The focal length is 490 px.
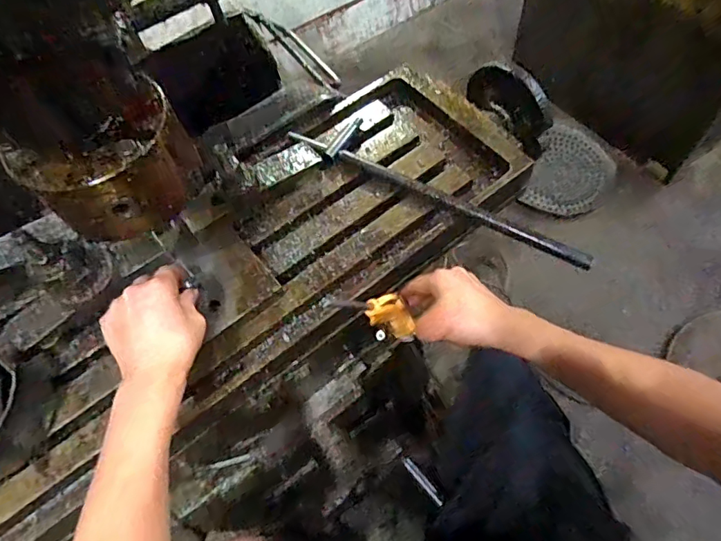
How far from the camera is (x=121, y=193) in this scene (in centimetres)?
38.2

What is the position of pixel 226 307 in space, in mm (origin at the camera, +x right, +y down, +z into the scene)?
(-134, 37, 506)

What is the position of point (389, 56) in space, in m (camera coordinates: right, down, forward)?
(0.131, -0.932, 2.124)

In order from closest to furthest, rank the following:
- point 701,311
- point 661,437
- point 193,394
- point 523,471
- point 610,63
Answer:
point 661,437 < point 193,394 < point 523,471 < point 701,311 < point 610,63

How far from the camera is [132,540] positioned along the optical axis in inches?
12.43

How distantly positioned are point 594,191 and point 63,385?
157.9 cm

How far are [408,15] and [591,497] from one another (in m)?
2.04

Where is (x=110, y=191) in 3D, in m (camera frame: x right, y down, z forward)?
(-0.185, -0.059, 0.378)

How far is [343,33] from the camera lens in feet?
6.43

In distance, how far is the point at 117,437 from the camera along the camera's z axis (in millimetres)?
364

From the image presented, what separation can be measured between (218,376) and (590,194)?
1.47m

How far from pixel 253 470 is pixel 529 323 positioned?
0.41 meters

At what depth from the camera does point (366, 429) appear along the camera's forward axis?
3.122 feet

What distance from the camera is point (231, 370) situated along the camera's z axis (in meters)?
0.51

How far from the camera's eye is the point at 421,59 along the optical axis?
226.2 centimetres

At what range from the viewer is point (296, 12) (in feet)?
5.87

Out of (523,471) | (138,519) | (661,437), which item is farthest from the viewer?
(523,471)

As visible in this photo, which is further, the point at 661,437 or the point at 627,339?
the point at 627,339

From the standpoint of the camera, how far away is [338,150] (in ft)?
1.99

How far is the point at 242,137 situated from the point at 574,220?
129.5cm

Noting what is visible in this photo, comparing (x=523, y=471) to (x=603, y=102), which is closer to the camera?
(x=523, y=471)

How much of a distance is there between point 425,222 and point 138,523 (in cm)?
39.1

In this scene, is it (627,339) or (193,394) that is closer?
(193,394)
